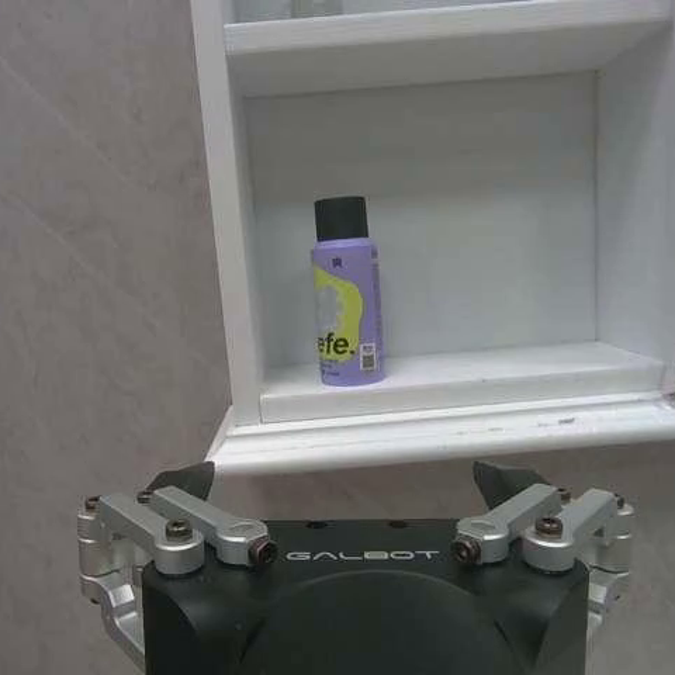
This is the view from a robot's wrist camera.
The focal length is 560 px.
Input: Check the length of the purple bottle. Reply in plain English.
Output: Based on the photo, the length of the purple bottle is estimated at 118 mm.
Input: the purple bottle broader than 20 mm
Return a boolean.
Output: true
